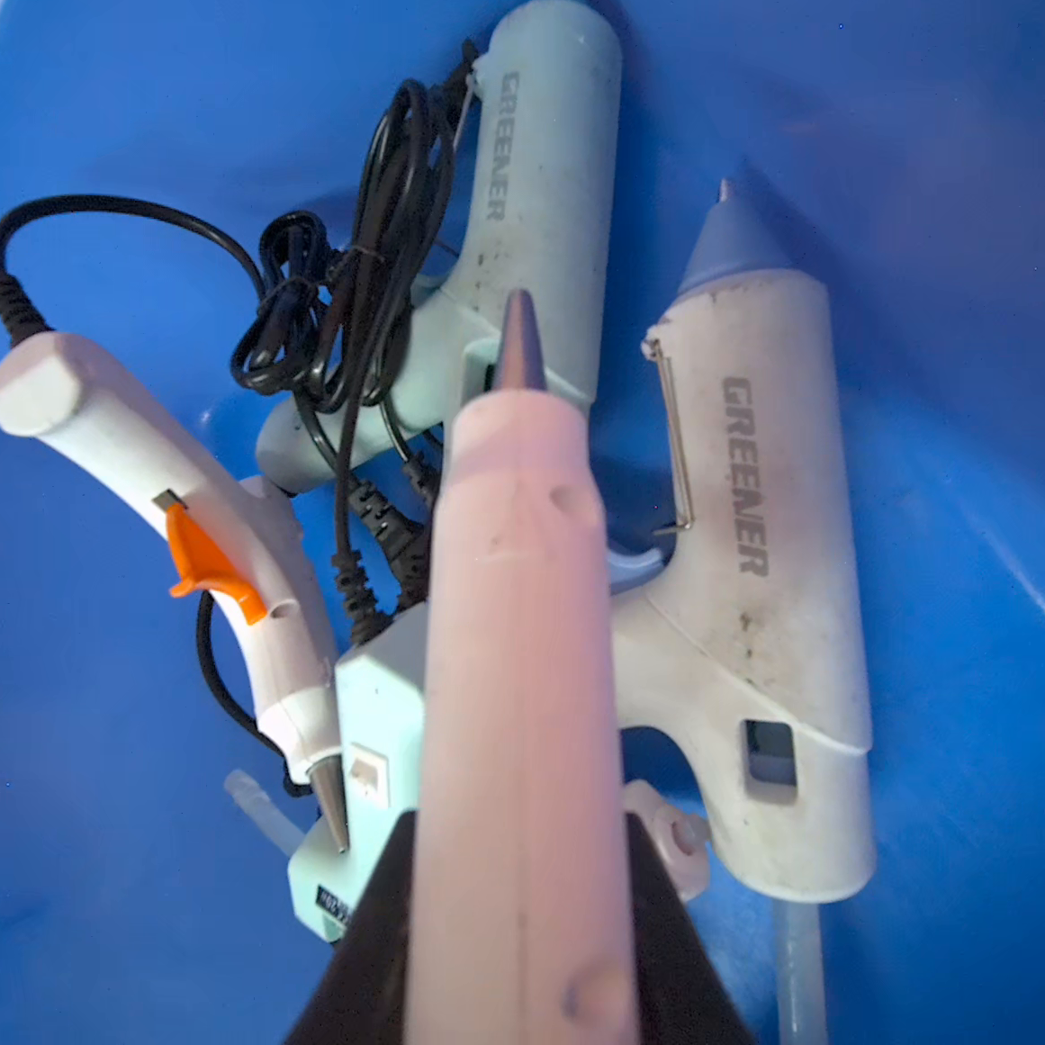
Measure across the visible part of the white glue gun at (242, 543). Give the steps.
Real size ≈ 4.9 cm
Opposite edges: (177, 595), (290, 505)
Size in the image = √((290 - 177)² + (595 - 505)²) = 144 px
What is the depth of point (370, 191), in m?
0.19
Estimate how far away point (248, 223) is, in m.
0.24
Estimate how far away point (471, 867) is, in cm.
6.1
